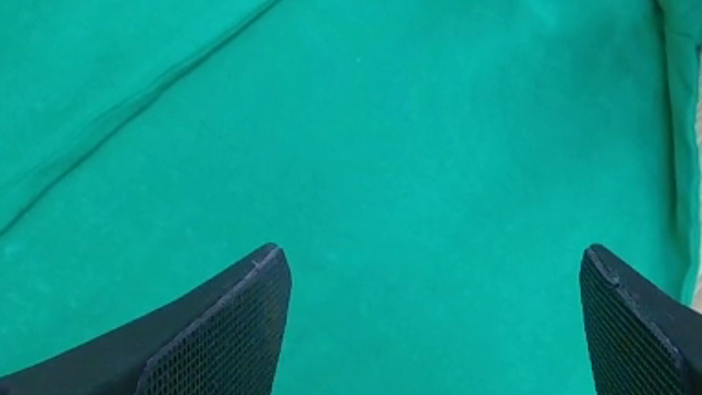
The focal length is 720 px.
Which side of the fingers is the green sleeve at pixel 21,59 on, and how far over?
left by 17.5 cm
How far must I push the gripper forward so the fingertips line up with the green sleeve at pixel 21,59?
~14.2 cm
State the lateral offset of the large green cotton t-shirt at pixel 372,15 with respect to the gripper tips.
left by 3.8 cm
